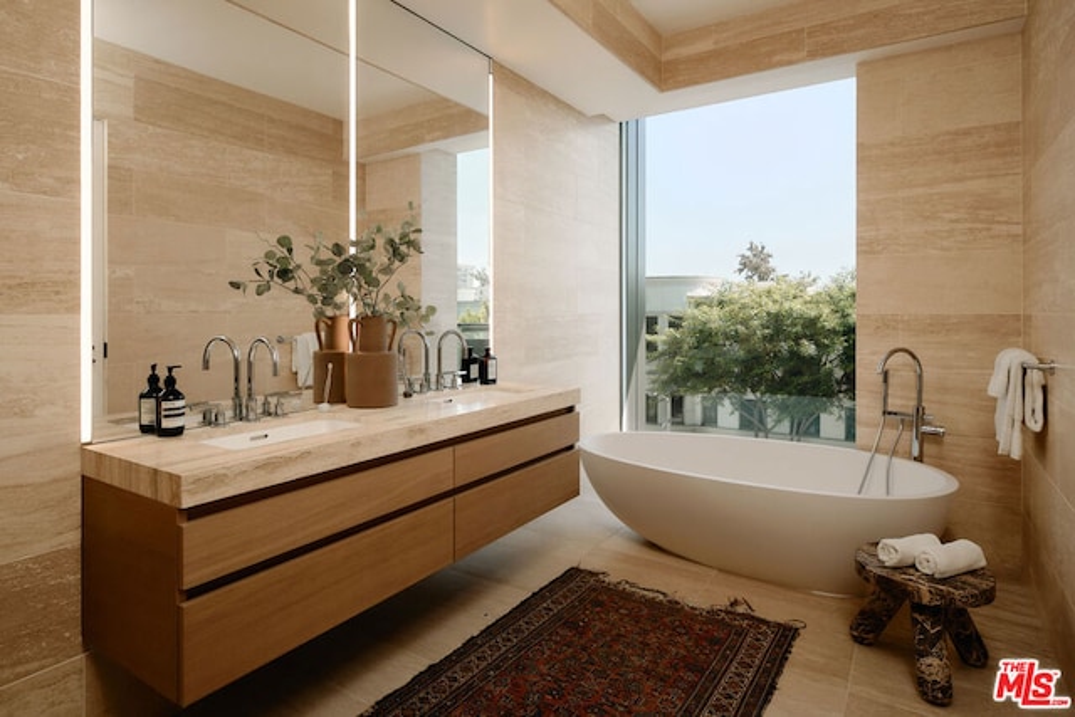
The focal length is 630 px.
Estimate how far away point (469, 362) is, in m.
3.164
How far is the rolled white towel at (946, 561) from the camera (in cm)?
208.2
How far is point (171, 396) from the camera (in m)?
1.798
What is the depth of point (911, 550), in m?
2.168
